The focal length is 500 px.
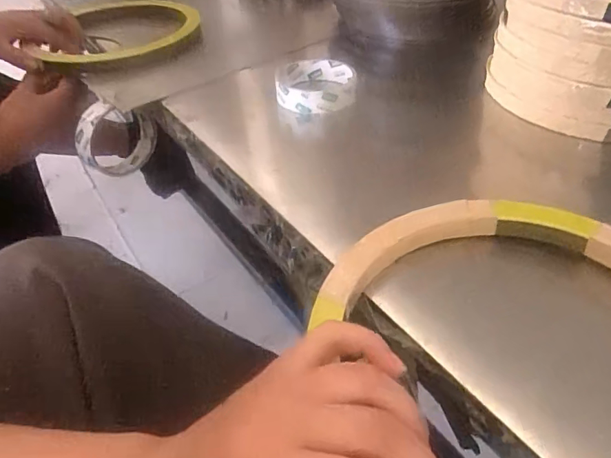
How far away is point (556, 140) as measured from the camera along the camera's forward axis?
464 millimetres

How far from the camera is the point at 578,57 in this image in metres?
0.397

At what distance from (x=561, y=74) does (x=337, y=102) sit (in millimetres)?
207

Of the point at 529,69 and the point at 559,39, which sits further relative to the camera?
the point at 529,69

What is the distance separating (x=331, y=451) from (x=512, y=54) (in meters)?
0.401

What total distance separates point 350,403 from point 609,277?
0.210 metres

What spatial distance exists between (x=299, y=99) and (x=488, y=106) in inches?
8.25

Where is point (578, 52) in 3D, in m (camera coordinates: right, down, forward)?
(0.229, -0.148, 0.395)

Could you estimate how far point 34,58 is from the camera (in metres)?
0.601

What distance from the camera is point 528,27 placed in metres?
0.421

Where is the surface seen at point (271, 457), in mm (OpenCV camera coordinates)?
(-12, 86, 206)

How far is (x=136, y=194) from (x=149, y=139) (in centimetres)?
106.4

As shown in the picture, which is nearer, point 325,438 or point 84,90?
point 325,438

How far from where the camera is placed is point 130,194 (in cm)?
160.8

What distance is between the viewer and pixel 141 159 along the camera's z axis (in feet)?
1.916

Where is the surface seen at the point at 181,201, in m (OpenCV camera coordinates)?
(-0.375, -0.092, 1.555)

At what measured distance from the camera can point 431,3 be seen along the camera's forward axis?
1.996 ft

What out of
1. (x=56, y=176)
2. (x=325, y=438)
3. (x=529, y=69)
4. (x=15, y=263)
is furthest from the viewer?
(x=56, y=176)

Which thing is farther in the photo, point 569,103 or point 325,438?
point 569,103

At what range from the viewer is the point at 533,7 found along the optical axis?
405mm

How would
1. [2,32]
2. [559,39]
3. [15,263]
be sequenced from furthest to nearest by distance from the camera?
[2,32] > [559,39] > [15,263]

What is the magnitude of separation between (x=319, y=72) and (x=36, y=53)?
0.346 metres

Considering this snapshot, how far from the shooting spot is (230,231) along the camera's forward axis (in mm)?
1054
